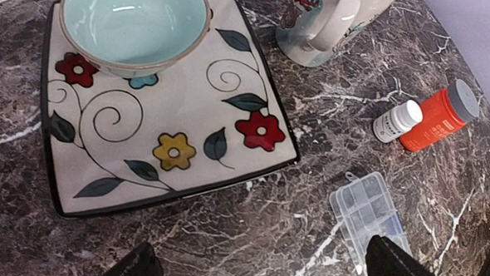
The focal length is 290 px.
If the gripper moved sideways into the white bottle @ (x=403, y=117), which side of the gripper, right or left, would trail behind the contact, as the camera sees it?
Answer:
left
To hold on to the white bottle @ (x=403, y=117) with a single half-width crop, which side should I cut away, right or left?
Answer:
left
